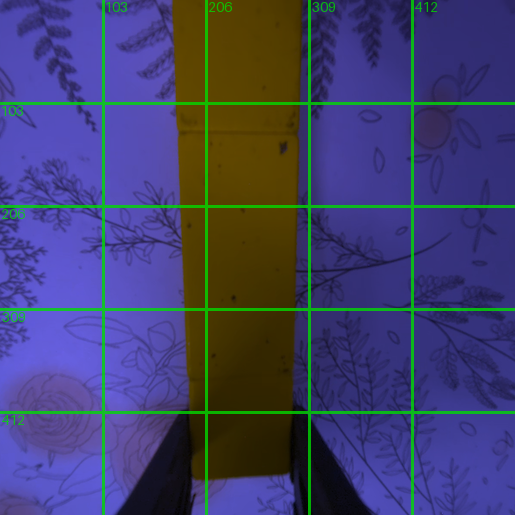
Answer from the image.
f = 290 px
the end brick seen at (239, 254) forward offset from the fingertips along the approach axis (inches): 0.2
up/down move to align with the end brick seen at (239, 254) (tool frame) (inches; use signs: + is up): 2.2
